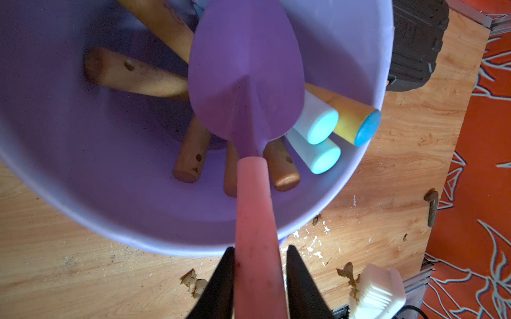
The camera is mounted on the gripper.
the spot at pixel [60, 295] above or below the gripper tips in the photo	Below
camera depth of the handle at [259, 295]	64 millimetres
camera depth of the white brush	179 millimetres
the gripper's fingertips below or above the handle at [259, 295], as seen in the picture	Above
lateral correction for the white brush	Right
